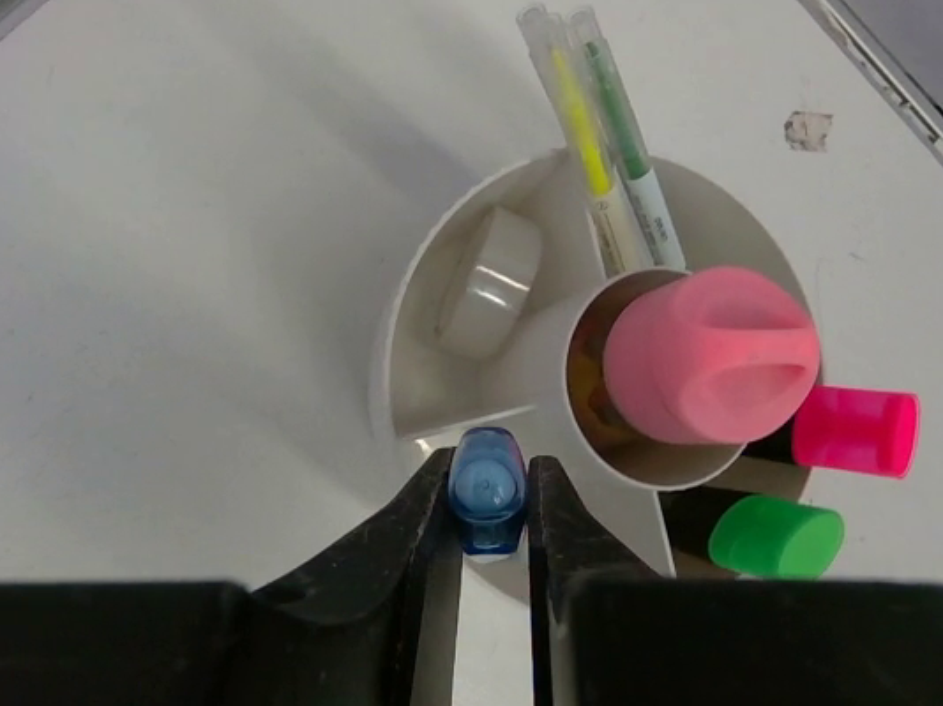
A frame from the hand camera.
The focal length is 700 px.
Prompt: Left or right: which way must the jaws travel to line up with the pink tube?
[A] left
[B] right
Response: [B]

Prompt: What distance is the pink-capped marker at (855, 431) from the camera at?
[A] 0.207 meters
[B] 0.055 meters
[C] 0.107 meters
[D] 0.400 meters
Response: [A]

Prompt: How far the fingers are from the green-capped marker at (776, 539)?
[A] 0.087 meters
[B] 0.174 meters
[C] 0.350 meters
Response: [A]

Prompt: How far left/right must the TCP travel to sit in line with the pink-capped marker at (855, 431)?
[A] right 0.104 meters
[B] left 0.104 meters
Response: [A]

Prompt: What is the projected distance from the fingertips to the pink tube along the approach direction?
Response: 0.020 meters

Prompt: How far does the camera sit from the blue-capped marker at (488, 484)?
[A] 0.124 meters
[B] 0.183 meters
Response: [A]

